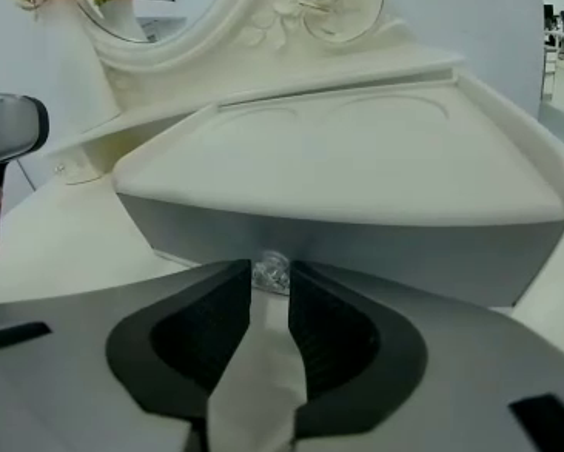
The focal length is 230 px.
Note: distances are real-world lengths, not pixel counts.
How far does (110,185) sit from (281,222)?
0.37 m

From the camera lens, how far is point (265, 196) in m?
0.10

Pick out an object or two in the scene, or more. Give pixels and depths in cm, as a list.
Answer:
- drawer [432, 250]: 8.2 cm

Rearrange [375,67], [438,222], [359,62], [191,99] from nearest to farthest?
[438,222] → [375,67] → [359,62] → [191,99]

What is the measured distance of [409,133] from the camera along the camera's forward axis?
0.347ft

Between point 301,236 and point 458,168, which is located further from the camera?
point 301,236

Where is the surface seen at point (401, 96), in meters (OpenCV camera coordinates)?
(0.089, -0.089, 0.140)

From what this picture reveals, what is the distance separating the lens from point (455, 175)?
0.256 feet

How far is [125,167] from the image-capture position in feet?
0.47

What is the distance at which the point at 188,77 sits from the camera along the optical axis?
1.006 ft

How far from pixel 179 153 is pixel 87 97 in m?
0.32

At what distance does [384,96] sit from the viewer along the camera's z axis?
146mm

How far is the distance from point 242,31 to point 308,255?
1.035 feet

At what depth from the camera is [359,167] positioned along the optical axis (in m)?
0.10

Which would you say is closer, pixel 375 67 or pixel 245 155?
pixel 245 155

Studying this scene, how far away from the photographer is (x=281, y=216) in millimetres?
96

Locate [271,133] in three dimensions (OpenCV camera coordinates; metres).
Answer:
(-0.007, -0.060, 0.144)

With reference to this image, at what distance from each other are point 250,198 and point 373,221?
0.168ft
